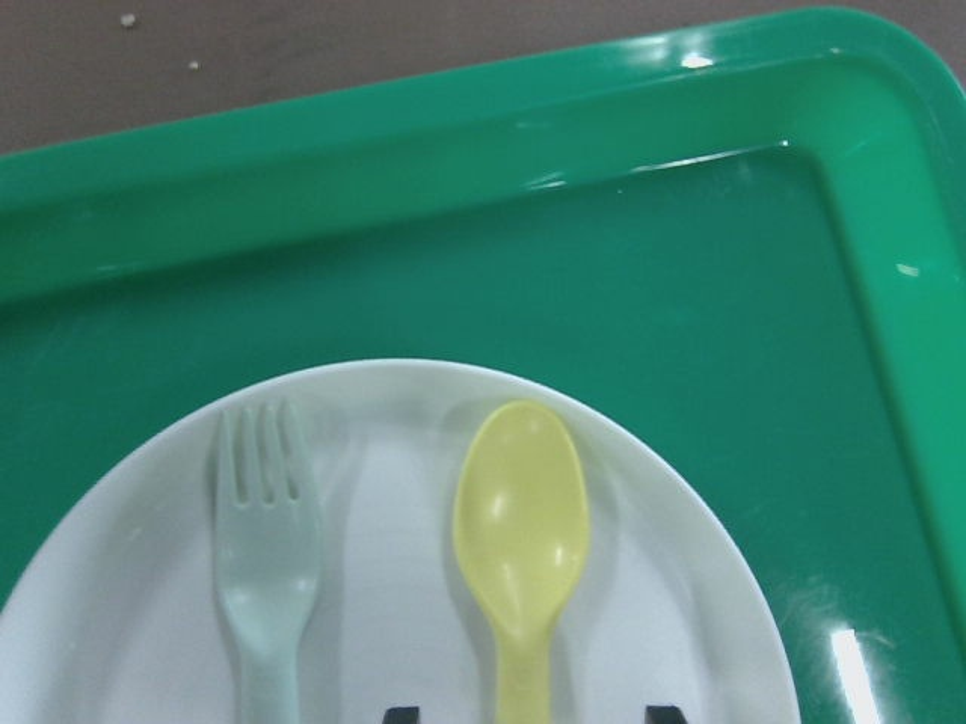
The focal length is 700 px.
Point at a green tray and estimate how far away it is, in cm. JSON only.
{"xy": [606, 225], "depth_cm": 19.9}
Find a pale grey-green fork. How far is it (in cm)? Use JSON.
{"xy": [267, 587], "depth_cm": 16.8}
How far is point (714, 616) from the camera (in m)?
0.174
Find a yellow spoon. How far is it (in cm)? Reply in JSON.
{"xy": [522, 519], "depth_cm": 17.1}
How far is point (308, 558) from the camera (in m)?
0.172
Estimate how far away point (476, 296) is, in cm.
19.5
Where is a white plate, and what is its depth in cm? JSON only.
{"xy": [151, 602], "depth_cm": 17.1}
